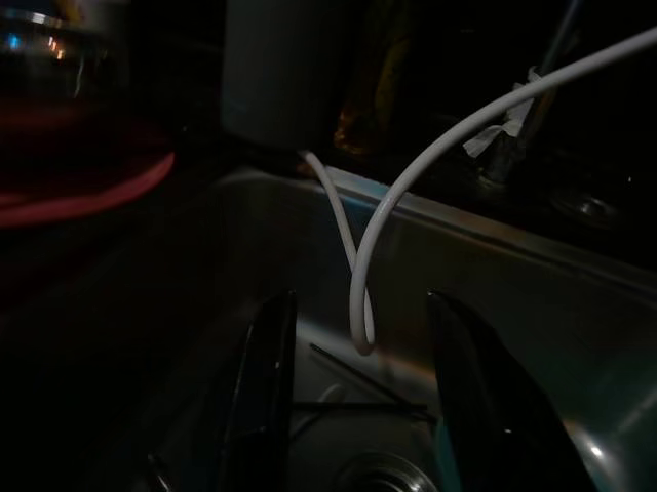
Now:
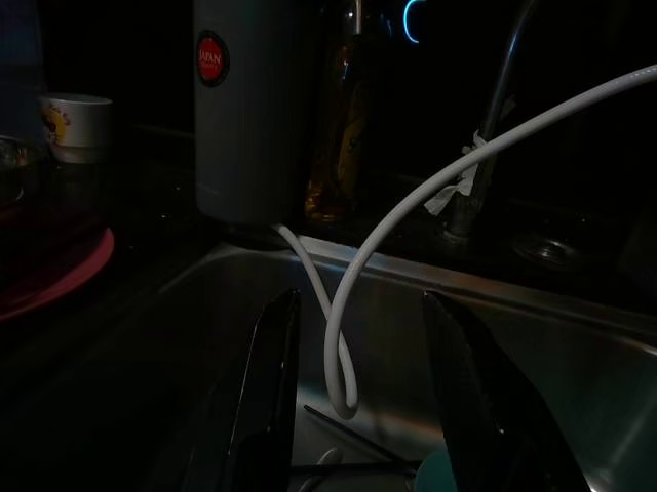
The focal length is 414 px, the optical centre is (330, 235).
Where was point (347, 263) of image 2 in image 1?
[375, 201]
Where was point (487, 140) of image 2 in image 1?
[541, 76]
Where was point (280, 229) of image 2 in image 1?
[307, 155]
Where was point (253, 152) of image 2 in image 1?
[287, 65]
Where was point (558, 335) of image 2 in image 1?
[587, 295]
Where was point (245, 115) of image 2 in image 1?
[283, 21]
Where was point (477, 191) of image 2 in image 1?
[526, 133]
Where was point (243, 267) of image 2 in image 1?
[265, 192]
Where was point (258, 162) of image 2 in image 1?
[291, 78]
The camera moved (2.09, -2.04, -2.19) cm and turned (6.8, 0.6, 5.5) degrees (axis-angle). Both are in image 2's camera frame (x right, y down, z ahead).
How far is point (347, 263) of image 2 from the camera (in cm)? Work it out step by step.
Same point in image 1: (375, 201)
Lens distortion: small
Corrected for the turn = (375, 201) rotated by (-6.8, -0.6, -5.5) degrees = (369, 246)
Disparity in x = 369 − 347 = 22 px
Pixels from centre = 369 − 330 = 39 px
Depth = (focal length × move right − pixels from centre × move ahead) ÷ disparity = (414 × 2.09 − 39 × (-2.19)) ÷ 22 = (865.26 − (-85.41)) ÷ 22 = 950.67 ÷ 22 = 43.2 cm
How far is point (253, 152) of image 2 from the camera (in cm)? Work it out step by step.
Same point in image 1: (287, 65)
Lens distortion: small
Corrected for the turn = (287, 65) rotated by (-6.8, -0.6, -5.5) degrees = (271, 125)
Disparity in y = 125 − 152 = -27 px
Pixels from centre = 125 − 235 = -110 px
Depth = (focal length × move down − pixels from centre × move ahead) ÷ disparity = (414 × (-2.04) − (-110) × (-2.19)) ÷ (-27) = (-844.56 − 240.9) ÷ (-27) = -1085.46 ÷ (-27) = 40.2 cm
